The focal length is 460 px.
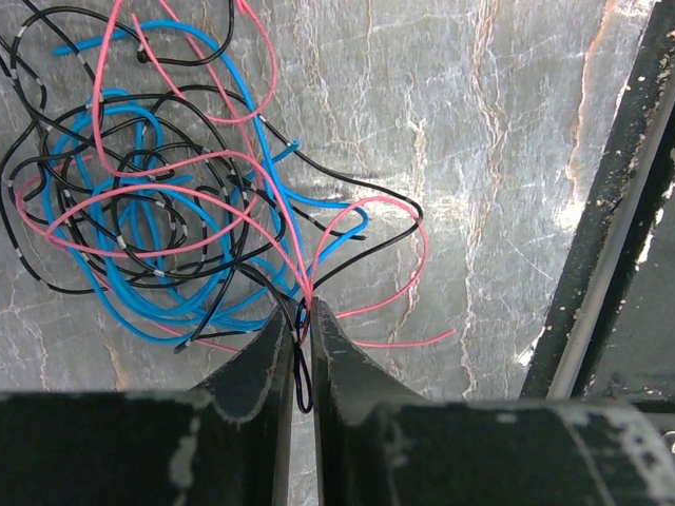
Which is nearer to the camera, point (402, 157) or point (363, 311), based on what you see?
point (402, 157)

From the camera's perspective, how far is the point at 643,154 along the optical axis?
0.187 metres

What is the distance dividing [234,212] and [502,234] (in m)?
0.106

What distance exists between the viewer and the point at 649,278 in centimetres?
20.5

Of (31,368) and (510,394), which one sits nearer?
(31,368)

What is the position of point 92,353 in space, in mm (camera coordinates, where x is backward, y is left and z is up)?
(-175, 98, -40)

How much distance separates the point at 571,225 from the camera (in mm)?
189

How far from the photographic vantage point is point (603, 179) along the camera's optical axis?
0.631 ft

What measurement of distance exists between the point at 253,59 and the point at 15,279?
11.8cm

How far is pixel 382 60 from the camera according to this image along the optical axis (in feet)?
0.506

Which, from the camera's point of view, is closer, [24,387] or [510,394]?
[24,387]

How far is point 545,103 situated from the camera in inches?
6.67

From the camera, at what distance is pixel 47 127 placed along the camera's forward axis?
0.143 metres

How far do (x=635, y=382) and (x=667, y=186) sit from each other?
9.7cm

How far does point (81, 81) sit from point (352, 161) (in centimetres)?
9.4

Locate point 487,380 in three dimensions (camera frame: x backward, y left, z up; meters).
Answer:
(-0.213, -0.069, -0.058)

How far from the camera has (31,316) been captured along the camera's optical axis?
6.51 inches
